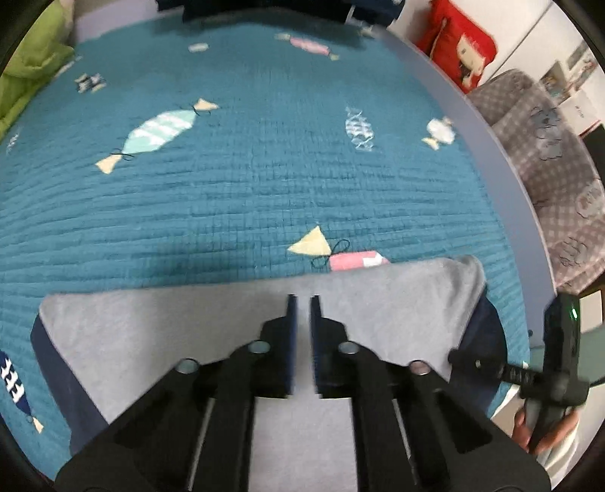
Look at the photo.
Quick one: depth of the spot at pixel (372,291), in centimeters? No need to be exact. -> 20 cm.
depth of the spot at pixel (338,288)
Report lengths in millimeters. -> 190 mm.
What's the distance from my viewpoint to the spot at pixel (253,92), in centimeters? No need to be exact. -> 29 cm.
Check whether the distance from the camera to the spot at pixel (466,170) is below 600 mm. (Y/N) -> Y.
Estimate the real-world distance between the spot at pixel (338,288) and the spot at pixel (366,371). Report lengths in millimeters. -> 128 mm.
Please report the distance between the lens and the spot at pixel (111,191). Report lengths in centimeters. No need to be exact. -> 19 cm.
